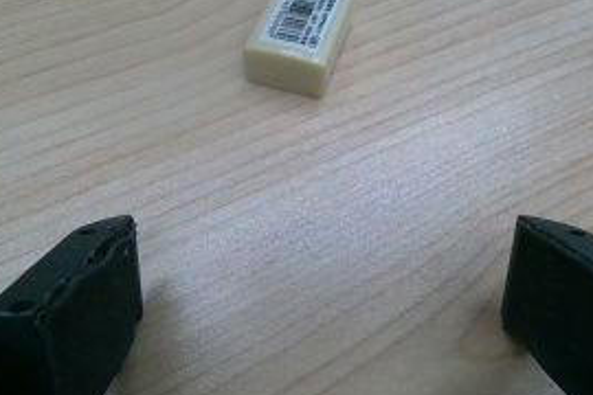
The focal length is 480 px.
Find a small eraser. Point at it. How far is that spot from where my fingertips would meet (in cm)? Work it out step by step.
Where the fingertips would meet: at (315, 247), depth ≈ 11.4 cm
Small eraser: at (293, 47), depth ≈ 12.3 cm
Ahead = object depth − fingertip depth = 12.3 − 11.4 = 0.9 cm
Right of the fingertips ≈ -0.5 cm
Down from the fingertips ≈ -5.1 cm
Straight-line distance = √(ahead² + right² + down²) = √(0.9² + (-0.5)² + (-5.1)²) = 5.2 cm
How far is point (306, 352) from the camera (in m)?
0.100
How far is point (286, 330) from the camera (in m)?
0.102
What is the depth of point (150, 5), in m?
0.152
